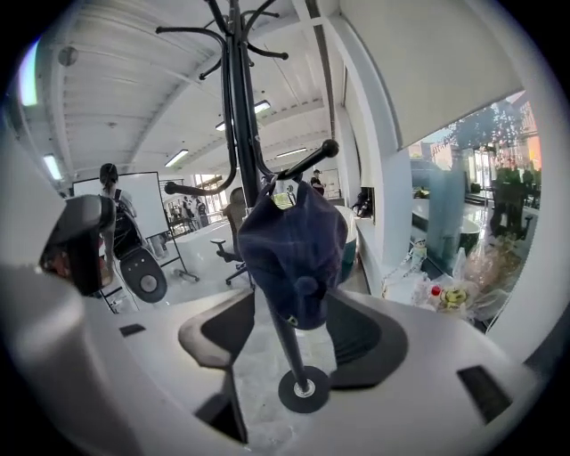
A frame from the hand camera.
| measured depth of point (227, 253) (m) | 1.473 |
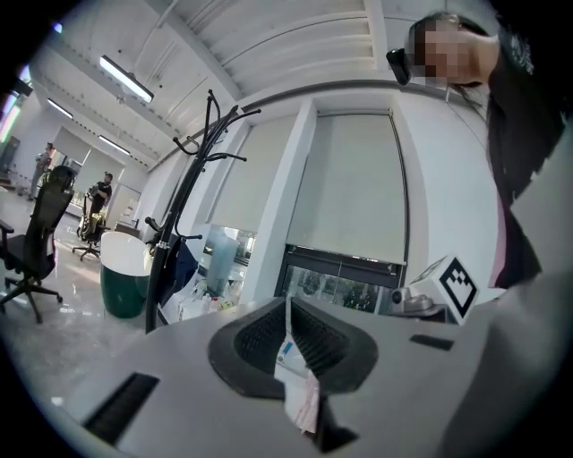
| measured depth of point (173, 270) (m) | 0.413 |
